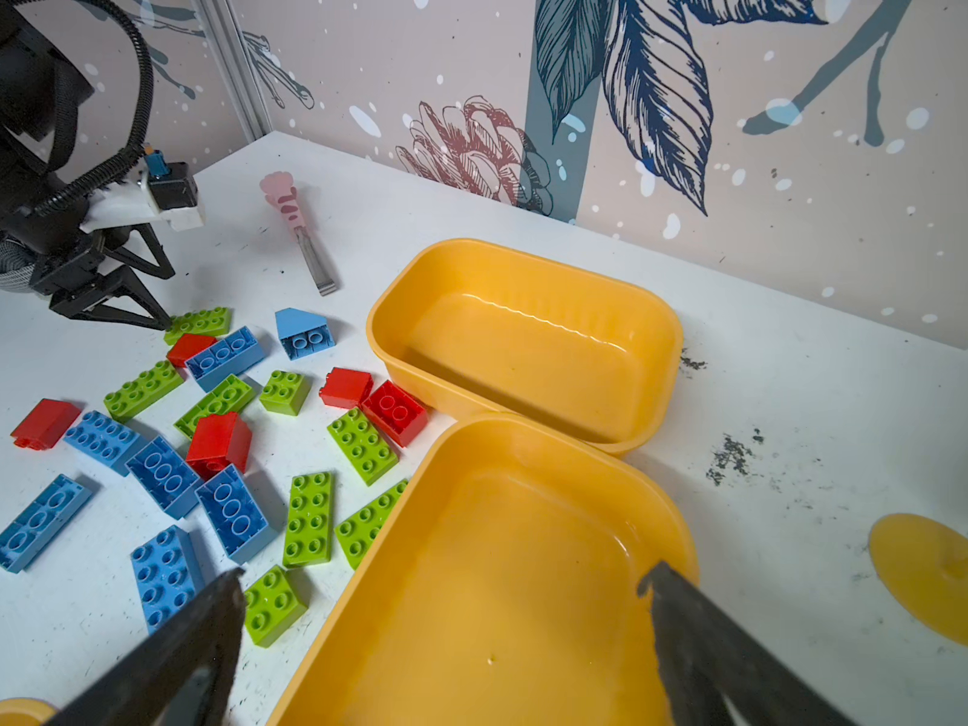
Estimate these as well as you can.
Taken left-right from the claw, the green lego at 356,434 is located 0.076 m left.
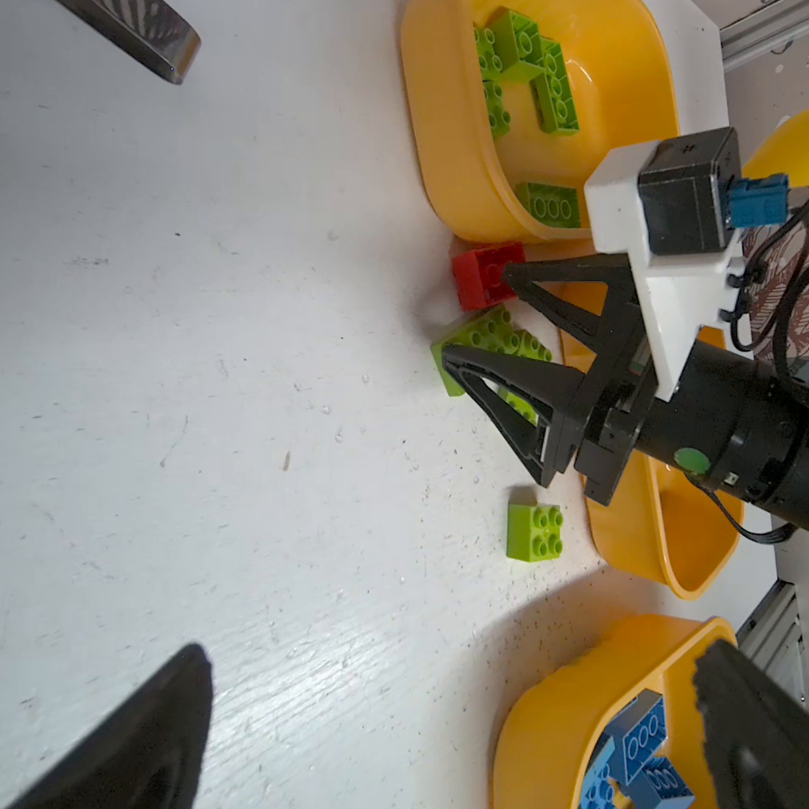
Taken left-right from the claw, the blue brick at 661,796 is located 0.154 m right.
